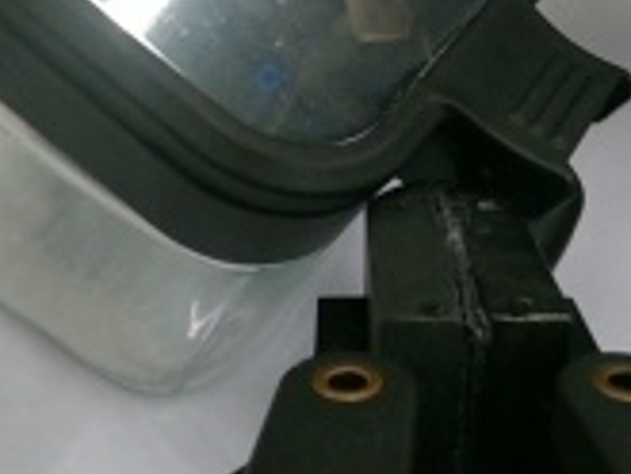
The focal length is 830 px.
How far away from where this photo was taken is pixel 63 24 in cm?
8.8

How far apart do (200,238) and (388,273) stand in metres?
0.026

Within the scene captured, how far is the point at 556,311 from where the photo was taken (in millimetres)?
79

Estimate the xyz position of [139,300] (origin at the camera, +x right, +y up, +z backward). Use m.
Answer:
(-0.026, -0.009, -0.125)

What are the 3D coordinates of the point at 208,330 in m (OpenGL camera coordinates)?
(-0.016, -0.015, -0.130)

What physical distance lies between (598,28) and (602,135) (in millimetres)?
39

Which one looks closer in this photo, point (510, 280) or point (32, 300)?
point (510, 280)

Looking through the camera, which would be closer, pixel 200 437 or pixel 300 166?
pixel 300 166

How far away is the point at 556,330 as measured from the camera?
0.259ft

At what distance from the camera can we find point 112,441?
0.499ft

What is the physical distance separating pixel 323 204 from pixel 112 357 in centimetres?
6.7

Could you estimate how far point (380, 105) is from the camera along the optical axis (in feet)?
0.320

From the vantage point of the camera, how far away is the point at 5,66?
9.5 centimetres

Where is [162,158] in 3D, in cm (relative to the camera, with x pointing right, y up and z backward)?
(-1.7, 0.9, -9.2)

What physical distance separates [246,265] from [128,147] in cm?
2.0

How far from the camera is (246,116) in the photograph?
0.090 metres

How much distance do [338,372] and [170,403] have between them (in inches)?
3.56

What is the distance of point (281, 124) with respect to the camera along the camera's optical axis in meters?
0.092

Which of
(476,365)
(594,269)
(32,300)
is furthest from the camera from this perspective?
(594,269)

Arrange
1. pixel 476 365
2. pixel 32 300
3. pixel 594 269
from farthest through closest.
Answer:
1. pixel 594 269
2. pixel 32 300
3. pixel 476 365

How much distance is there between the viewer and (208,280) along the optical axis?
0.113 m

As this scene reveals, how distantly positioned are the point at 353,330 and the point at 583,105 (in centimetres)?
4.0

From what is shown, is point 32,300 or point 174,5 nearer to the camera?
point 174,5
